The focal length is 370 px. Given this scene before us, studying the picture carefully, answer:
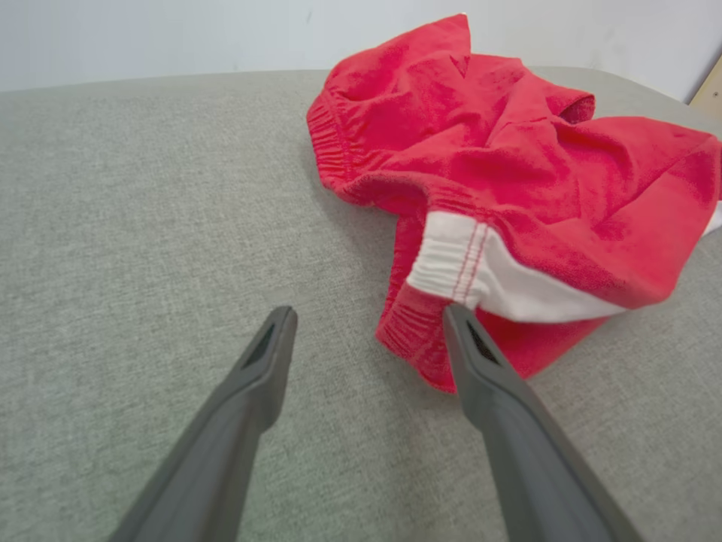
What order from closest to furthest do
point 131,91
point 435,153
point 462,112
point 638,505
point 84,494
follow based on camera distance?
1. point 84,494
2. point 638,505
3. point 435,153
4. point 462,112
5. point 131,91

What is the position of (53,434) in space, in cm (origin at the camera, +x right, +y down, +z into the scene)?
(-8.5, 4.5, 9.9)

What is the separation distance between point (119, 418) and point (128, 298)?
0.142 feet

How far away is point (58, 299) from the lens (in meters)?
0.127

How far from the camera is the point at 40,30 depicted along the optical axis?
0.413 metres

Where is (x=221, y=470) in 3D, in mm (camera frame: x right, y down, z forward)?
(-22, 32, 59)

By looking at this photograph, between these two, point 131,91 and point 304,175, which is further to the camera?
point 131,91

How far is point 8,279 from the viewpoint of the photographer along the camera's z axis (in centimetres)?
12.9

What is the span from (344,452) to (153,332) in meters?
0.074

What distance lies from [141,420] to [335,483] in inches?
2.28

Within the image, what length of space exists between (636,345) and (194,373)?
16.7cm

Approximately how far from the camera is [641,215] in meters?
0.159

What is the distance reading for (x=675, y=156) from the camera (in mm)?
198

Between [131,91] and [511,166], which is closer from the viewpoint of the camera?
[511,166]

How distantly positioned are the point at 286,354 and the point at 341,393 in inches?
1.47

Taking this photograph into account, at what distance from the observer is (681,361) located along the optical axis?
0.485 feet

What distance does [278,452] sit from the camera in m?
0.106

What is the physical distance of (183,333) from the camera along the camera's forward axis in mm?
125

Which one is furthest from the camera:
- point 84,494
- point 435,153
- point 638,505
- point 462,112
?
point 462,112

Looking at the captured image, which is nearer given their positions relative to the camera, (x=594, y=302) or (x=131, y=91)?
(x=594, y=302)

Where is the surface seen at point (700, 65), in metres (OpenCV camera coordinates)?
(1.011, -0.610, 1.038)

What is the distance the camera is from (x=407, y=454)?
0.111 metres

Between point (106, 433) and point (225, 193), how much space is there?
0.109 metres
